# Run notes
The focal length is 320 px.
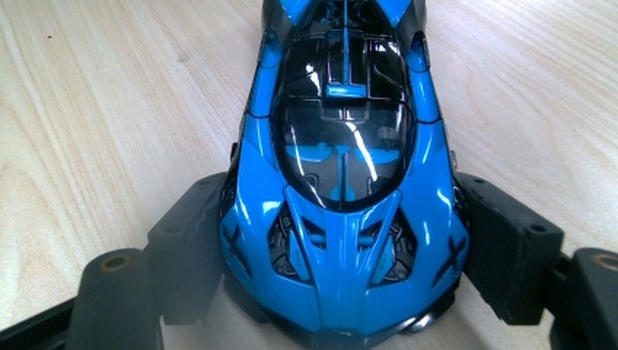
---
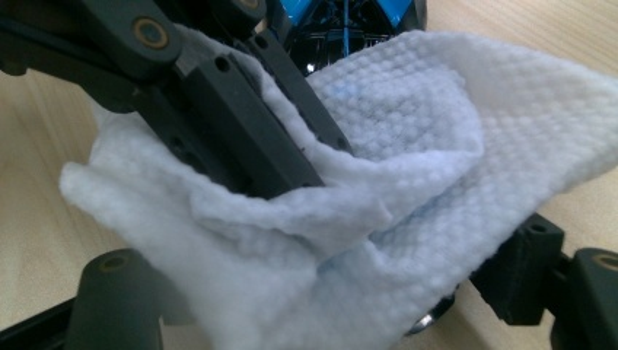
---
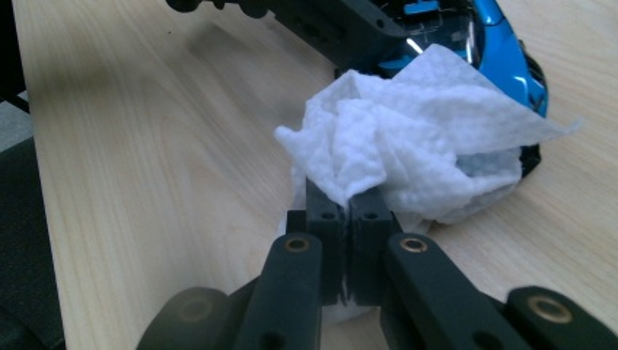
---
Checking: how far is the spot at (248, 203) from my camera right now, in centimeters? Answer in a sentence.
The photo places the spot at (248, 203) at a depth of 12.7 cm.
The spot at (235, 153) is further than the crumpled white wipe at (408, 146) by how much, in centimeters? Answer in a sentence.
Behind the crumpled white wipe at (408, 146), at a greater camera distance, sits the spot at (235, 153), by 6.2 cm.
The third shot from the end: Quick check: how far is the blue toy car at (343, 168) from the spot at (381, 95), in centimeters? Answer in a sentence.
As the crow flies, the blue toy car at (343, 168) to the spot at (381, 95) is 2.5 cm.
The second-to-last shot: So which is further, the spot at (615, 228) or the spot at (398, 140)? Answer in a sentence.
Seen from the camera, of the spot at (615, 228) and the spot at (398, 140) the further one is the spot at (615, 228).
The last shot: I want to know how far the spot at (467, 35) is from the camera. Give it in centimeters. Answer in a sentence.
The camera sees the spot at (467, 35) at a depth of 11.1 cm.
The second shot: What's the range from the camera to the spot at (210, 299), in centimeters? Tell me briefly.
The depth at the spot at (210, 299) is 5.8 cm.
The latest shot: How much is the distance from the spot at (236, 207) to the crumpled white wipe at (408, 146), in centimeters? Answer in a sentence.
The spot at (236, 207) and the crumpled white wipe at (408, 146) sit about 7.5 cm from each other.
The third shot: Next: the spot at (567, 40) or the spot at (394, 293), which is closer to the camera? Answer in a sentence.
Of the spot at (567, 40) and the spot at (394, 293), the lower depth value goes to the spot at (394, 293).
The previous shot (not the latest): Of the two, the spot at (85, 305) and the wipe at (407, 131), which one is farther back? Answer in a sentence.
Between the spot at (85, 305) and the wipe at (407, 131), the more distant from the lens is the wipe at (407, 131).
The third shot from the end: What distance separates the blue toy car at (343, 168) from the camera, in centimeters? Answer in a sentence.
Measured from the camera, the blue toy car at (343, 168) is 8.9 cm away.
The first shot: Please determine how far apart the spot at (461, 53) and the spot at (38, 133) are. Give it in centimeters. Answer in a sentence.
The distance separating the spot at (461, 53) and the spot at (38, 133) is roughly 19.0 cm.
